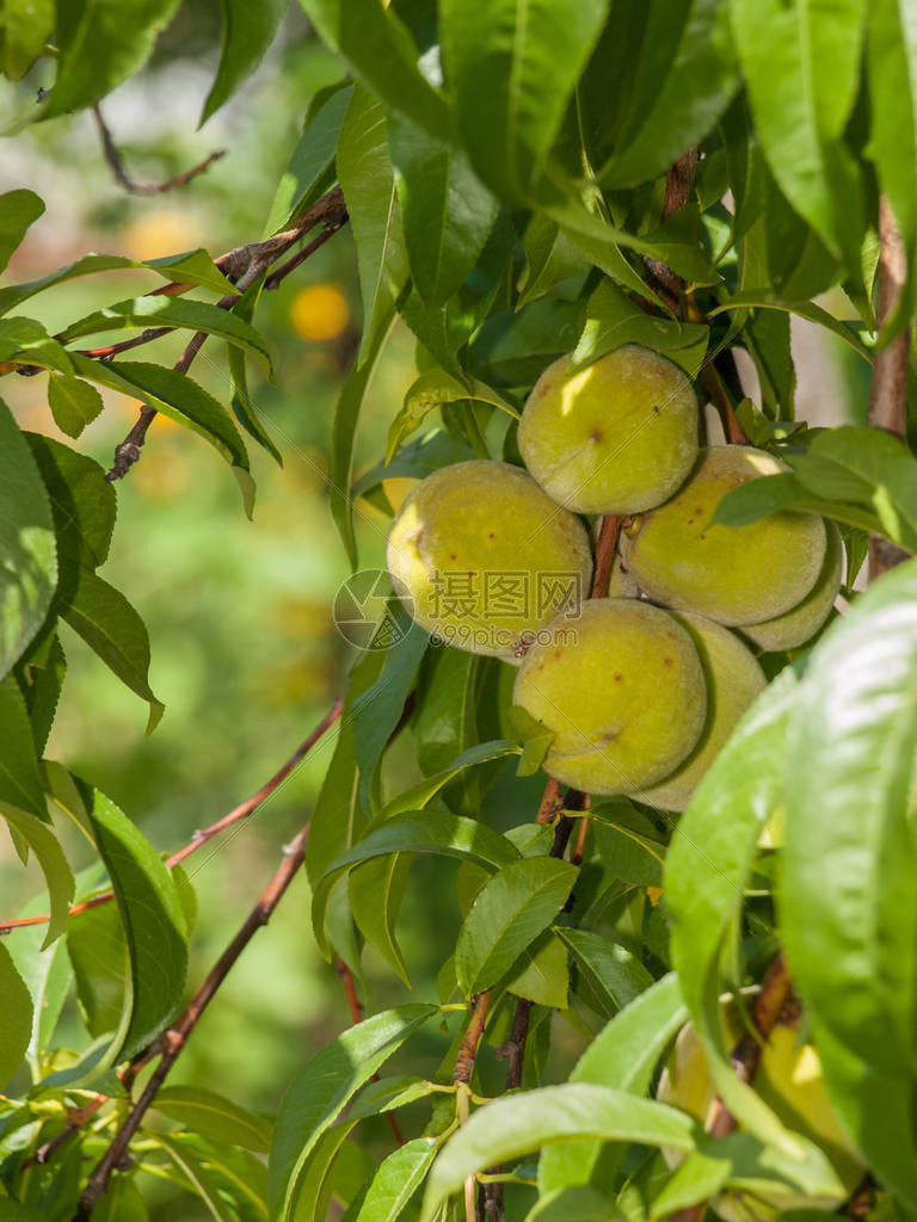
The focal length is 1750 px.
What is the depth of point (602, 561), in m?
0.487
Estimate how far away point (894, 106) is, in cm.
30.1
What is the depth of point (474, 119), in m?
0.302
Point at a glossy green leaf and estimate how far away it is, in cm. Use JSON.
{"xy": [371, 213], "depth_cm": 44.4}
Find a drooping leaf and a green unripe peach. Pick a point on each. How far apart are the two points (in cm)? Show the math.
Drooping leaf: at (114, 635), depth ≈ 46.0 cm
Green unripe peach: at (724, 551), depth ≈ 46.3 cm
Difference in the image plane ≈ 16.2 cm
Depth difference = 46.3 − 46.0 = 0.3 cm
Total distance = √(difference in the image plane² + depth difference²) = √(16.2² + 0.3²) = 16.2 cm
